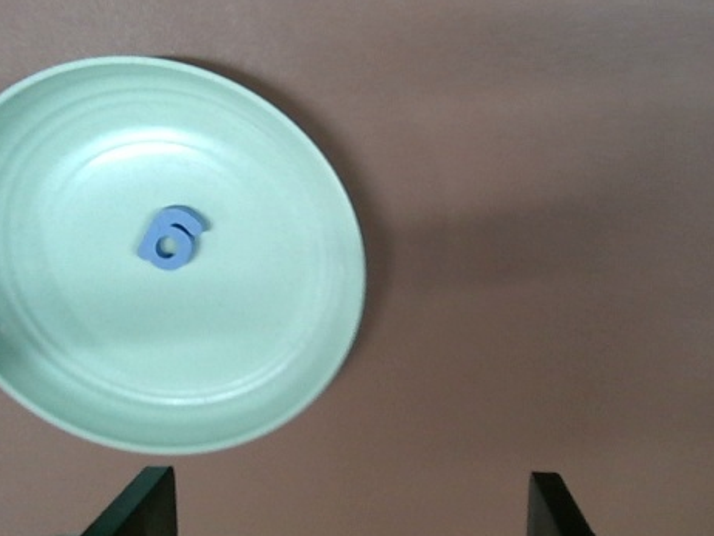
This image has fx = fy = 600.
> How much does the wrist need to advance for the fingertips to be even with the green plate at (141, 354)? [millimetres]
That'd be 157 mm.
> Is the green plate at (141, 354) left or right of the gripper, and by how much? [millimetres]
Approximately 124 mm left.
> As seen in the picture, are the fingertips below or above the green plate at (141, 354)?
The fingertips appear below the green plate at (141, 354) in the picture.
